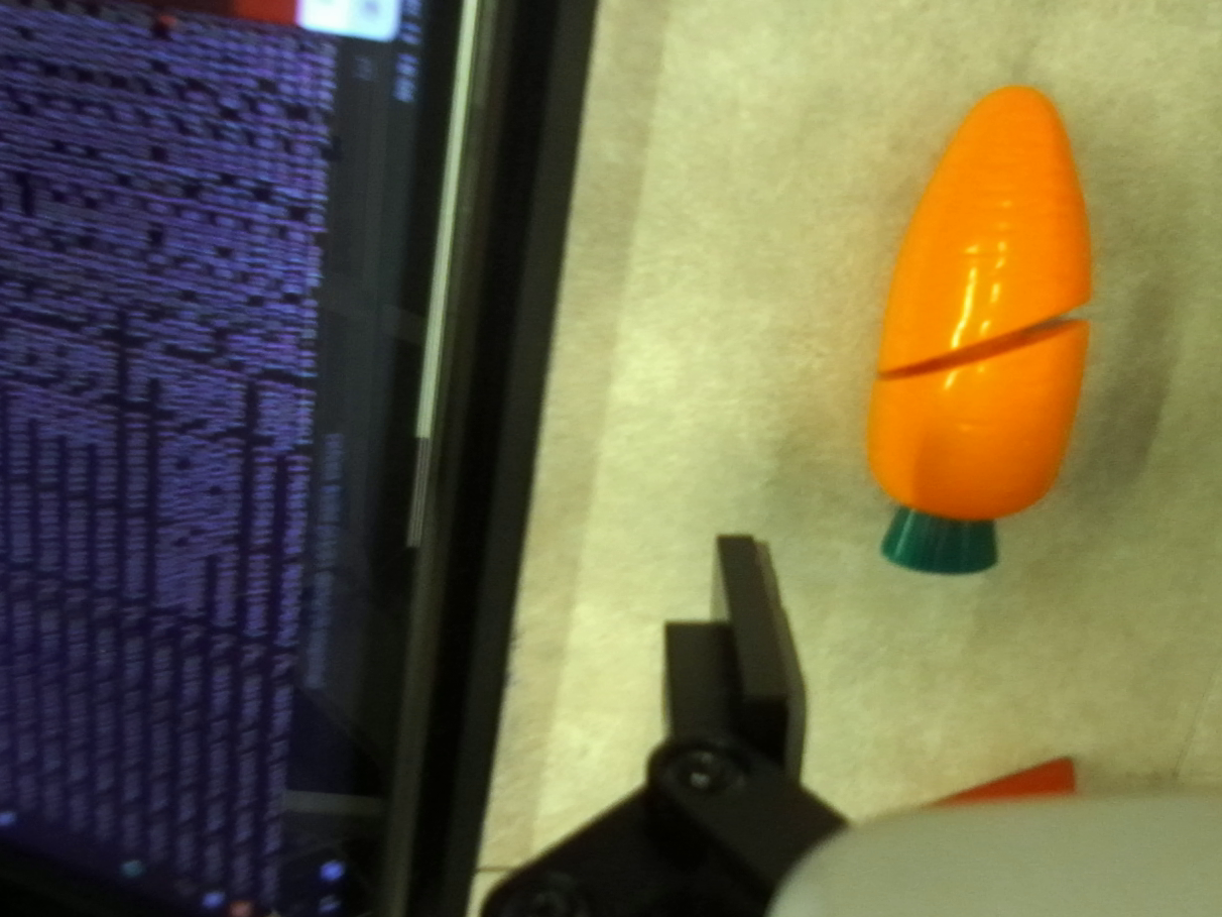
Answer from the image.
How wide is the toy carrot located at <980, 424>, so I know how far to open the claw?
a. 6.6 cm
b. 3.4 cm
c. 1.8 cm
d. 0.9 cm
b
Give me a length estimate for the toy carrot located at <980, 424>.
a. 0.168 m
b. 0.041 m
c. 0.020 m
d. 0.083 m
d
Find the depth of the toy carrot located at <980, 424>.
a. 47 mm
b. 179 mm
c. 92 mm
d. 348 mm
b
